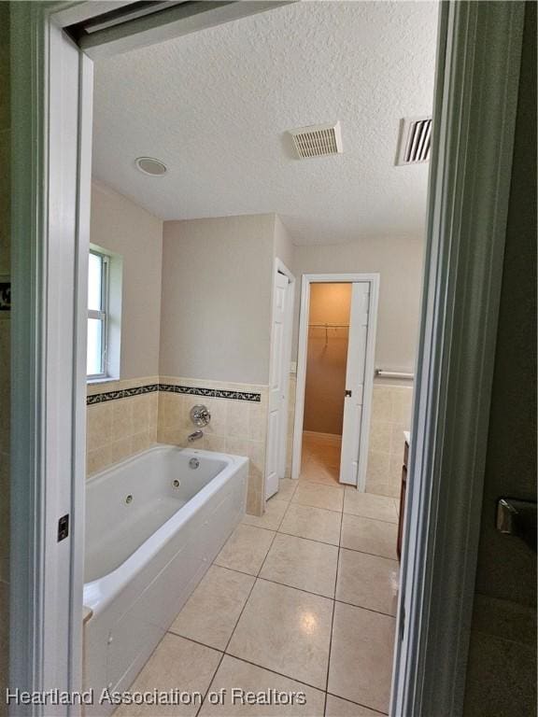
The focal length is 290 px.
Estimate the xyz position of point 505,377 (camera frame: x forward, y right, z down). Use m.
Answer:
(0.45, 0.36, 0.03)

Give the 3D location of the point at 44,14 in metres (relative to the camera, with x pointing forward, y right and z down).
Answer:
(0.67, -0.51, -0.78)

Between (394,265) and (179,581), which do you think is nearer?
(179,581)

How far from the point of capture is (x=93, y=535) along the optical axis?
1856mm

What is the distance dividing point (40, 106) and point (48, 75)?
0.07 m

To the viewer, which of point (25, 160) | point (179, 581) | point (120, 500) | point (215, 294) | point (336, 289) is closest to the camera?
point (25, 160)

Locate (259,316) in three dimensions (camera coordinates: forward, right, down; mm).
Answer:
(2379, -79, -337)

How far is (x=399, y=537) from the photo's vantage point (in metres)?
1.89

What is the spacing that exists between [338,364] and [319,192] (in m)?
2.98

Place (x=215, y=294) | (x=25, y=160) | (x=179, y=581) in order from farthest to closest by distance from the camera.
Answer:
(x=215, y=294) → (x=179, y=581) → (x=25, y=160)

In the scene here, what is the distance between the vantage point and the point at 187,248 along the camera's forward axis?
2.53 m

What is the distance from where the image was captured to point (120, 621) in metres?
1.14

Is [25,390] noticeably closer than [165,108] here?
Yes

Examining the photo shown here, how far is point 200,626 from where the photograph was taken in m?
1.47

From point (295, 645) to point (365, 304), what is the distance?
257 centimetres

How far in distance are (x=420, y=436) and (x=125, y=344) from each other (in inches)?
88.7

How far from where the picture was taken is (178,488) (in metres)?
2.45

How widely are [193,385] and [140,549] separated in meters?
1.38

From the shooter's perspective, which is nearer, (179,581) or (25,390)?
(25,390)

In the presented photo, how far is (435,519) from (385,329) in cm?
260

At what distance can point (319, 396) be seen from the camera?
4660 millimetres

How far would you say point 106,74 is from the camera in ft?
3.74

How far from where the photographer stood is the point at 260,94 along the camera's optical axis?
1.20 metres
